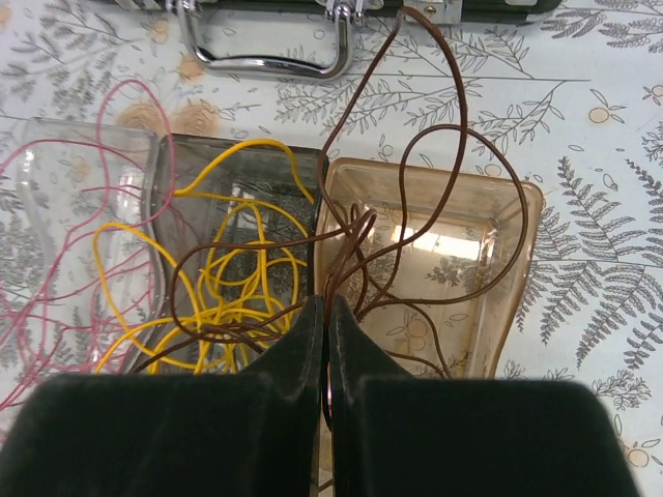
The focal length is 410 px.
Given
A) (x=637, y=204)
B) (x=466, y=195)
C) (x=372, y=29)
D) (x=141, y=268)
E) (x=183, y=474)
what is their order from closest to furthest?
1. (x=183, y=474)
2. (x=466, y=195)
3. (x=637, y=204)
4. (x=372, y=29)
5. (x=141, y=268)

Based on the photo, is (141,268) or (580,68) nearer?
(580,68)

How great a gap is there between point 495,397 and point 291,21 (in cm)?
25.9

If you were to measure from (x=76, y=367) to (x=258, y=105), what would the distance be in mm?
207

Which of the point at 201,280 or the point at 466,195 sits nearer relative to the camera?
the point at 466,195

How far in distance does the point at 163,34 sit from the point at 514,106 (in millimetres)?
222

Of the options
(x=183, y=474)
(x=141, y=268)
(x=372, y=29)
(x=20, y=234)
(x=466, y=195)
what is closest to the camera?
(x=183, y=474)

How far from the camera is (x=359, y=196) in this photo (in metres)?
0.199

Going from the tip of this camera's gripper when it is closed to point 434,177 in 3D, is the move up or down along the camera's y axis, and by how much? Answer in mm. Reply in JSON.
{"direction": "up", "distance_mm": 48}

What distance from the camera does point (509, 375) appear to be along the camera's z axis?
203 mm

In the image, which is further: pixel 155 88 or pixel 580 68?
pixel 155 88

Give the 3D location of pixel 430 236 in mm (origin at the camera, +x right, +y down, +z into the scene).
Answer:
(52, -9, 215)

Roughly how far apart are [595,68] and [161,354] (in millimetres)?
255

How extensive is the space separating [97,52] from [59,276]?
0.156 m

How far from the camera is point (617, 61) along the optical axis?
198 millimetres

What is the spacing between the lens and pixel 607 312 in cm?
19.3

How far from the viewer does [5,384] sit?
280 mm

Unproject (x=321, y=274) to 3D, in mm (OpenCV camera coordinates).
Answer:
(-4, 9, 175)

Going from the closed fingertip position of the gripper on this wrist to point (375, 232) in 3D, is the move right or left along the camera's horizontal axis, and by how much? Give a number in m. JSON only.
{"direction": "right", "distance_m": 0.025}

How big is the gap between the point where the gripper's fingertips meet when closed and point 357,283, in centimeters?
7.2

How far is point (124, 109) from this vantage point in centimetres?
26.8

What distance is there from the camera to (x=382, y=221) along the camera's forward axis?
0.725 feet

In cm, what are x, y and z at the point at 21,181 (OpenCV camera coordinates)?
(-22.1, -5.1, 28.7)

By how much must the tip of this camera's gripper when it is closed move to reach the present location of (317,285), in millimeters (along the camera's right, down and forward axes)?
(-5, -5, 25)

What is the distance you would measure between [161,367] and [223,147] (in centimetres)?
11.0

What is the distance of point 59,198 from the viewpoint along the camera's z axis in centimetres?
27.7

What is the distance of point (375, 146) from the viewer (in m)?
0.225
